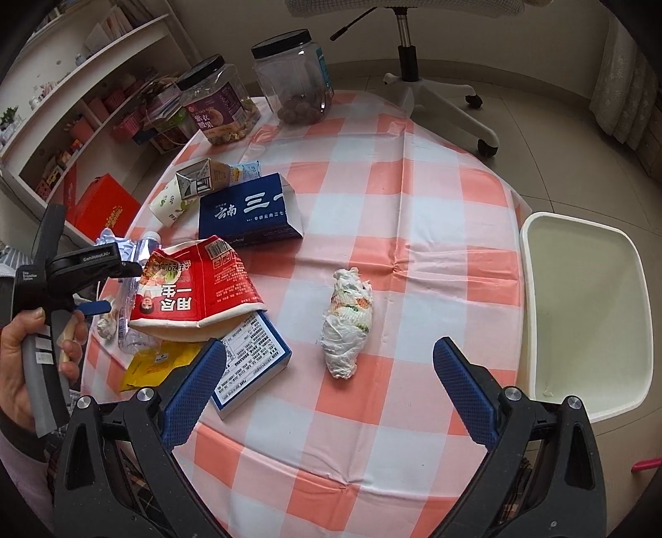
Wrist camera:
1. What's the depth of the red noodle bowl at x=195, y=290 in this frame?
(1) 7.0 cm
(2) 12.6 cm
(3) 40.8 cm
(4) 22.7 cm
(4)
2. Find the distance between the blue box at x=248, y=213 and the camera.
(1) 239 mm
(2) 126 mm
(1)
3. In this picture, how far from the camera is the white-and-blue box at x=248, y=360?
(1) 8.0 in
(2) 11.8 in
(1)
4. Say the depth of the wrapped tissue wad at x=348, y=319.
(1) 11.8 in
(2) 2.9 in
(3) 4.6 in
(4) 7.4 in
(4)
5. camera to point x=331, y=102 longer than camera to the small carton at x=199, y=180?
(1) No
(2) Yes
(2)
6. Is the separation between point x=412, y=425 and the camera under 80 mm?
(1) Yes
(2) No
(2)
